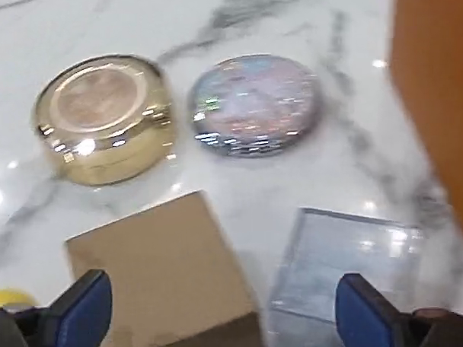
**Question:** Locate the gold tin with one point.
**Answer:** (x=102, y=128)

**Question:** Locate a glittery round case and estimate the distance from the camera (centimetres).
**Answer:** (x=253, y=106), 30 cm

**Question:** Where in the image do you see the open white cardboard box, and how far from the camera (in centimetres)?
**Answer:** This photo doesn't show any open white cardboard box.

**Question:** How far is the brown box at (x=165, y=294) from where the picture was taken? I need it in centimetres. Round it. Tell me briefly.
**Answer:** The range from the camera to the brown box at (x=165, y=294) is 19 cm.

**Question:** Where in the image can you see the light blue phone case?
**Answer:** This image doesn't seem to have a light blue phone case in it.

